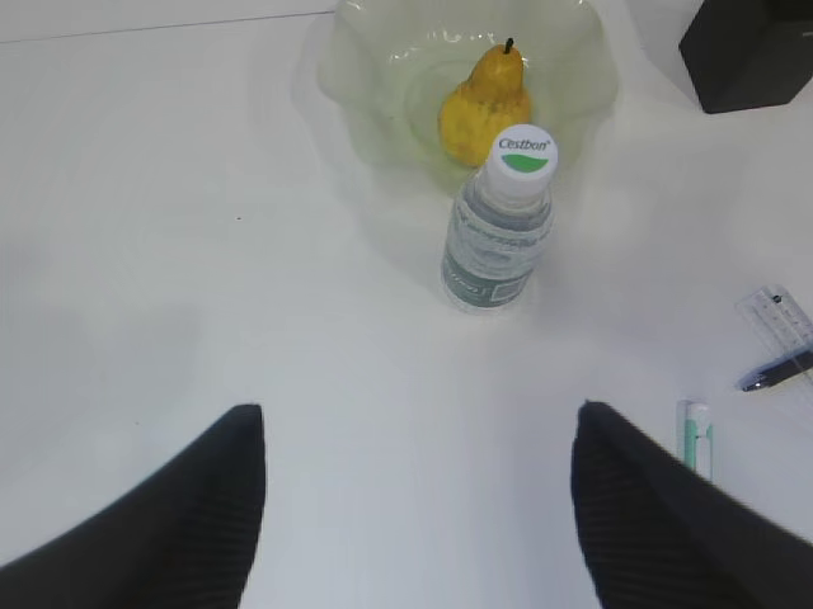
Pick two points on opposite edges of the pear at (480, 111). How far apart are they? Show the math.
Actual size ≈ 7.7 cm
Edge pixels: (442, 146), (524, 71)
Size in pixels = √((524 − 442)² + (146 − 71)²) = 111 px
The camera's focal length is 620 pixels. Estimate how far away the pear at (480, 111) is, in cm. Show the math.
Depth = focal length × actual size / size in pixels = 620 × 7.7 / 111 = 43.0 cm
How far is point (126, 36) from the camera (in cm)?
53.6
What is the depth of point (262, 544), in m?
0.395
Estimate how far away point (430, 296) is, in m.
0.453
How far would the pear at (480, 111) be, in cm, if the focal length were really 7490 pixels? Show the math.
Depth = focal length × actual size / size in pixels = 7490 × 7.7 / 111 = 519.6 cm
